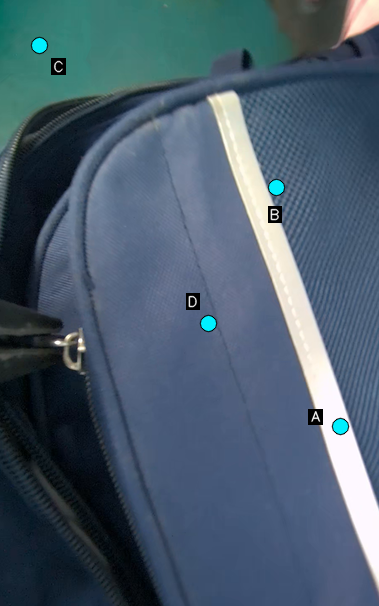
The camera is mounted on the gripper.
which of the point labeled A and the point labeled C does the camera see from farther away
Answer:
point labeled C
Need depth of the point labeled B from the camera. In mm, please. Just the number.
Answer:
92
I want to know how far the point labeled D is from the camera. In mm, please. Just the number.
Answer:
86
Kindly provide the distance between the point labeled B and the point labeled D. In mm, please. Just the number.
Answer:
48
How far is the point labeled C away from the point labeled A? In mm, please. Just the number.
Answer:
328
